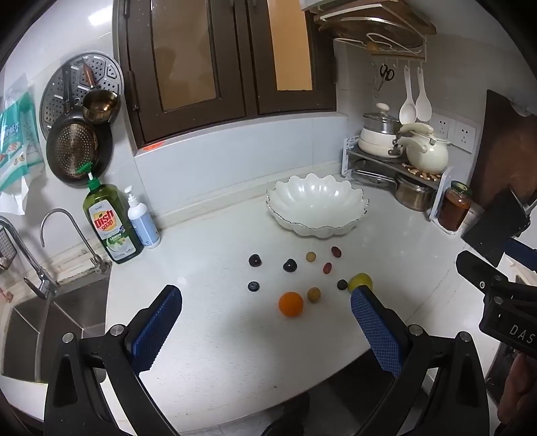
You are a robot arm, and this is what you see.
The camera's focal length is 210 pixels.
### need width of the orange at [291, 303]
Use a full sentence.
The breadth of the orange at [291, 303] is about 1.7in.

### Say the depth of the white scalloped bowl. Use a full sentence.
The distance from the camera to the white scalloped bowl comes out to 23.7in.

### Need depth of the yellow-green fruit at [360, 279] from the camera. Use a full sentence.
The distance between the lens and the yellow-green fruit at [360, 279] is 13.6in.

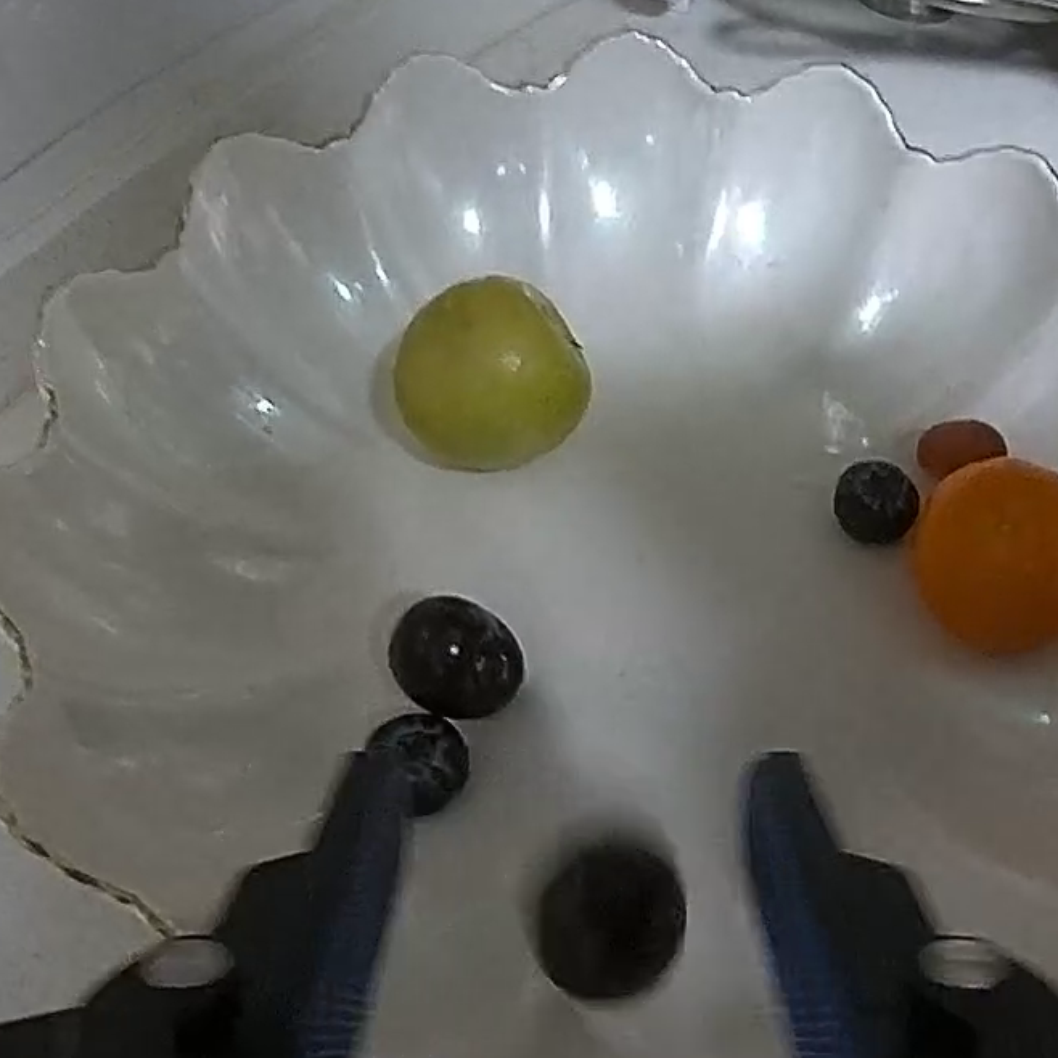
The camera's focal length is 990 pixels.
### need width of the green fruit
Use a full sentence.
The breadth of the green fruit is about 1.8in.

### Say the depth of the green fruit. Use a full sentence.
The distance from the camera to the green fruit comes out to 8.9in.

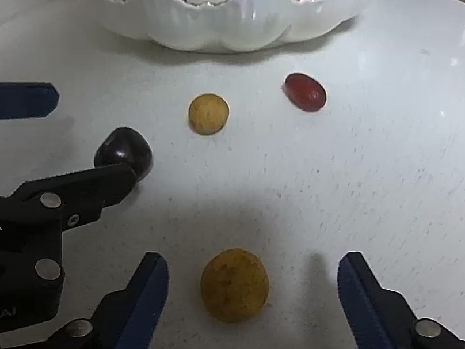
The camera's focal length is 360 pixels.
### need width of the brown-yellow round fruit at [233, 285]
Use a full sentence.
The breadth of the brown-yellow round fruit at [233, 285] is about 1.0in.

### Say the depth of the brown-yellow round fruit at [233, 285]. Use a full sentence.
The distance from the camera to the brown-yellow round fruit at [233, 285] comes out to 4.7in.

